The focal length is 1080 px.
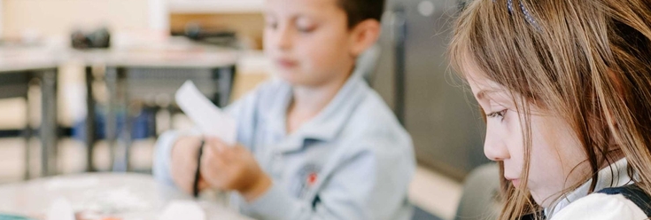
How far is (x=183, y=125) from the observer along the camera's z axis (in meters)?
5.39

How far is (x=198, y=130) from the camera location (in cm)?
184

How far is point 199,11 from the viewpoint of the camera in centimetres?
539

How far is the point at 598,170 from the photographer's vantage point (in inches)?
33.6

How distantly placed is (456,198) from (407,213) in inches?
116

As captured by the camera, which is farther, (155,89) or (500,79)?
(155,89)

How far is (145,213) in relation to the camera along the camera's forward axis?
5.20ft

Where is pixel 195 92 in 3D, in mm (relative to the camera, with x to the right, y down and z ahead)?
(-181, -24, 1530)

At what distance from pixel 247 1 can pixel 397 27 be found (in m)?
0.75

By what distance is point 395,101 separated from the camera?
5510 mm

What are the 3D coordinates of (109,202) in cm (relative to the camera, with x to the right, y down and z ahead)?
(-32, 14, 165)

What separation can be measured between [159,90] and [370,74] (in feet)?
3.35

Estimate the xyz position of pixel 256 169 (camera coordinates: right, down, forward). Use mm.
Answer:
(-99, 86, 1574)

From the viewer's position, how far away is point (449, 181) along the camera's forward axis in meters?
5.07

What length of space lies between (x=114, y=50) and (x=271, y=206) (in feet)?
9.86

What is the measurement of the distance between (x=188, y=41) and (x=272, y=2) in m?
2.98

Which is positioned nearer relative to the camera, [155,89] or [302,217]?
[302,217]

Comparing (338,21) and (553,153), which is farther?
(338,21)

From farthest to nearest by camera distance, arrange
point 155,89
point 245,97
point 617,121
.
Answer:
point 155,89 → point 245,97 → point 617,121

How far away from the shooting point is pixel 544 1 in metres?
0.84

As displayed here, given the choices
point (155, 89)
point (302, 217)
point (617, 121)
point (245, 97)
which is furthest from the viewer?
point (155, 89)

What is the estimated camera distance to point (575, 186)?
87 cm

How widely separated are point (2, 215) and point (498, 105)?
0.88m
